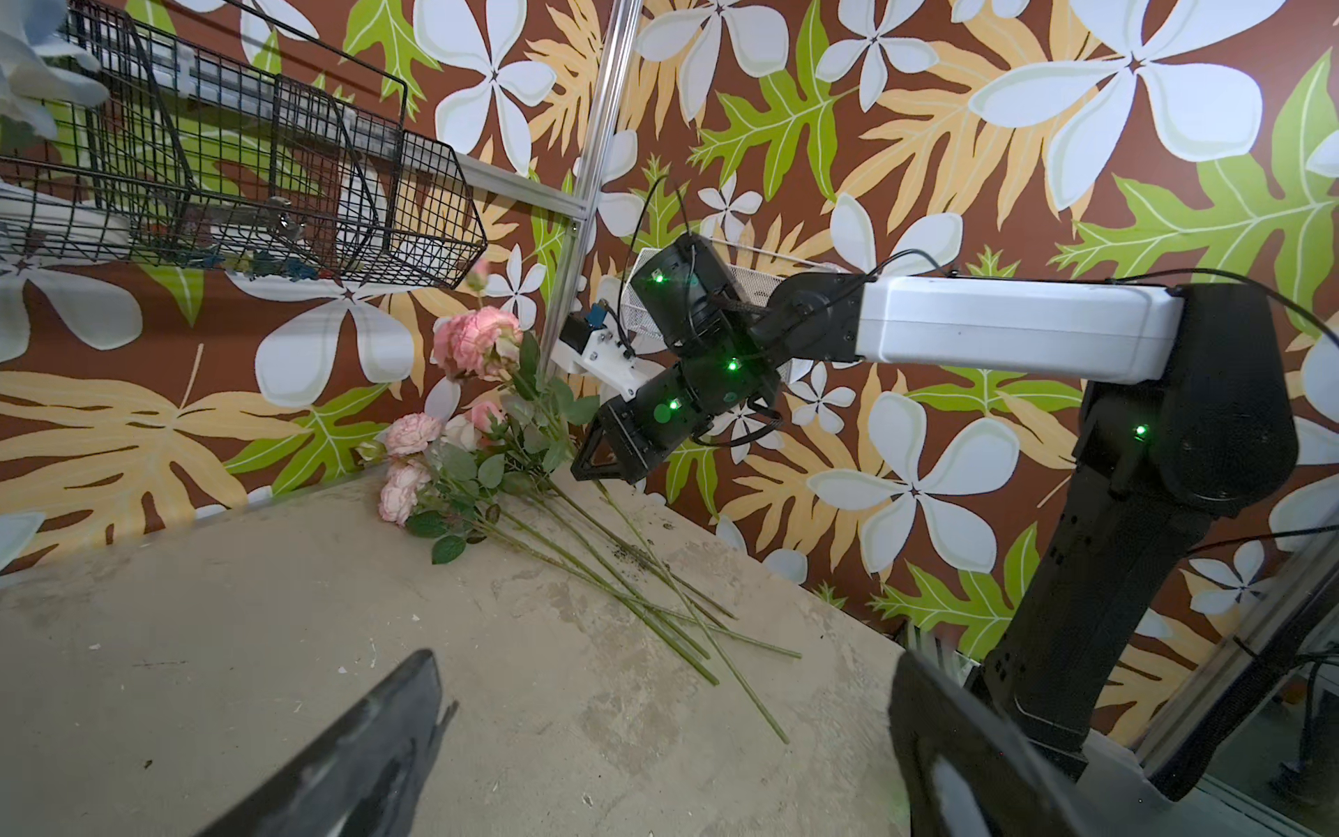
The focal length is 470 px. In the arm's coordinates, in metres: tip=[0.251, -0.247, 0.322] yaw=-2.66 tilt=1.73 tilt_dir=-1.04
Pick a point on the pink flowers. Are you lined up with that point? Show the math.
Pink flowers: pixel (475, 343)
Where the gripper would land, going straight down: below the picture
Offset right in the picture ≈ -0.180 m
Offset up in the picture ≈ 0.389 m
Picture right, in the arm's axes = (cos(yaw), sin(yaw)) = (cos(-2.66), sin(-2.66)) = (-0.886, -0.463)
Picture up, in the arm's axes = (-sin(yaw), cos(yaw)) = (0.463, -0.886)
Move = offset right × picture right + offset up × picture up = -0.180 × (-0.886, -0.463) + 0.389 × (0.463, -0.886) = (0.340, -0.261) m
Goal = tip + move = (0.251, -0.247) + (0.340, -0.261) = (0.591, -0.508) m
Length of the move = √(0.340² + (-0.261)²) = 0.429 m
Lined up (within 0.02 m)? 0.429 ≥ 0.02, so no
